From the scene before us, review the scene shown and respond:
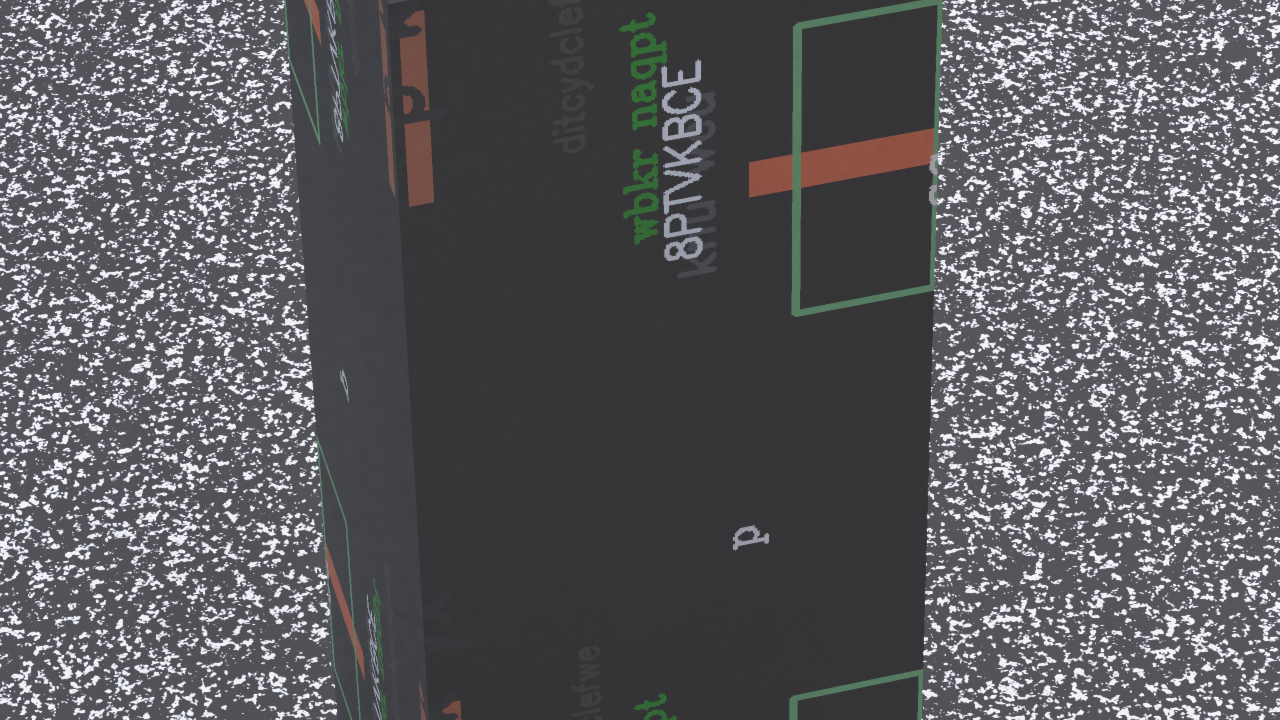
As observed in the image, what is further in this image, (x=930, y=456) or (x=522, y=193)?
(x=930, y=456)

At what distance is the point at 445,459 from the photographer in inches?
27.53

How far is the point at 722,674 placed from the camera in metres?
0.740

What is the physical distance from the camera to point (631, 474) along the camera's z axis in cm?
71.0

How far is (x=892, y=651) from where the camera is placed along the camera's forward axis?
29.37 inches

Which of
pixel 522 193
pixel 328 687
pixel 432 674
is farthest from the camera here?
pixel 328 687

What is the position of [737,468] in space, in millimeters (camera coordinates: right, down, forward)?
(13, 15, 715)

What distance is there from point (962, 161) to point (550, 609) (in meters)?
0.248

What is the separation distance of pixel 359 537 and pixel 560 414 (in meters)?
0.074

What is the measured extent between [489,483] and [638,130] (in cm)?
6.0

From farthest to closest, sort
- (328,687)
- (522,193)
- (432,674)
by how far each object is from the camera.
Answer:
(328,687) → (432,674) → (522,193)

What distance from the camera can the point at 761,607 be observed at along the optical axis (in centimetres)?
73.3

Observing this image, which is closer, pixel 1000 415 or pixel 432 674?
pixel 432 674

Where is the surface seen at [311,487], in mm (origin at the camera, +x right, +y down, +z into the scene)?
(-55, 21, 887)

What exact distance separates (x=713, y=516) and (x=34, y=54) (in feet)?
0.972

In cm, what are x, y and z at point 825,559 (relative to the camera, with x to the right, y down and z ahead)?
(2.6, 2.8, 73.1)

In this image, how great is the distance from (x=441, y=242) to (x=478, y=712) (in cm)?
8.5

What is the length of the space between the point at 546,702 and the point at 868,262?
8.3cm

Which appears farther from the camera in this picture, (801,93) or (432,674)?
(432,674)

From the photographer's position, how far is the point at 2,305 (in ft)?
3.031

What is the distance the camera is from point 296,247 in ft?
3.066

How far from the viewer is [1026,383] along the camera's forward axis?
2.967 feet

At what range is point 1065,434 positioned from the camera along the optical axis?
894 millimetres
